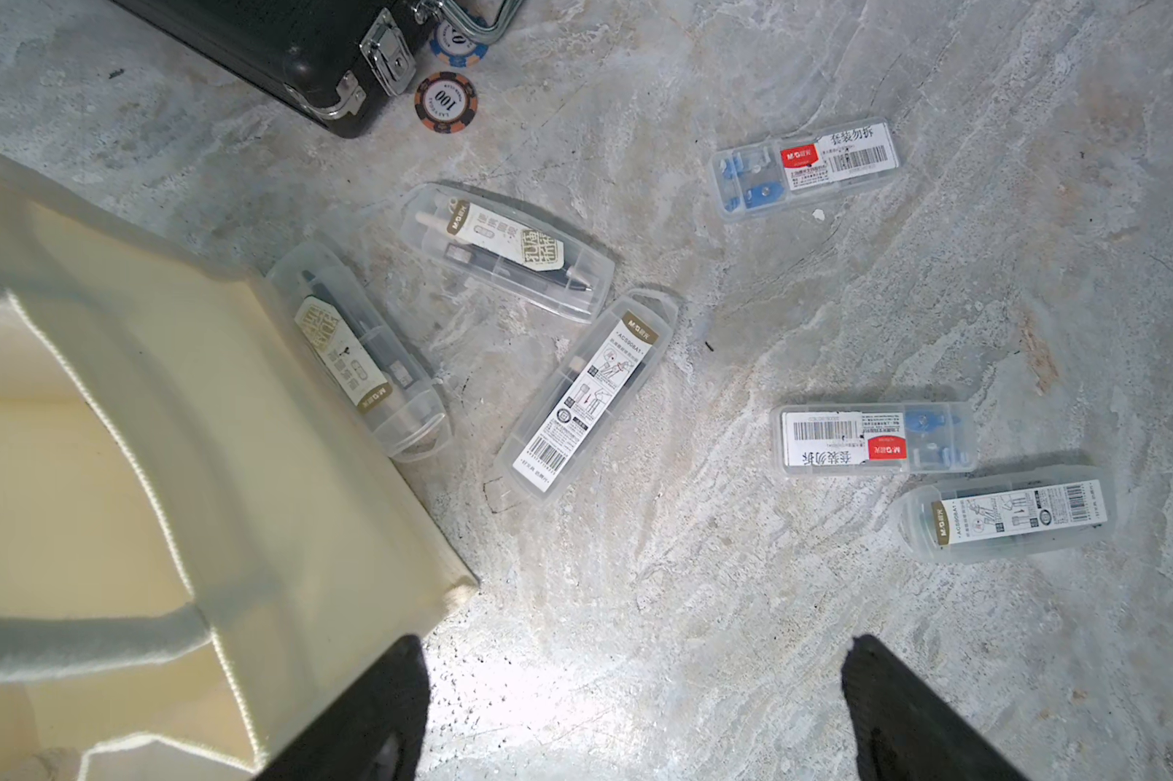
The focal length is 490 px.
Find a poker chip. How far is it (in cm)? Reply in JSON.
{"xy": [446, 98], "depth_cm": 33.0}
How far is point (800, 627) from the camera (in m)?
0.31
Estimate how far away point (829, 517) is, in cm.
31.7
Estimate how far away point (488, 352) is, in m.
0.31
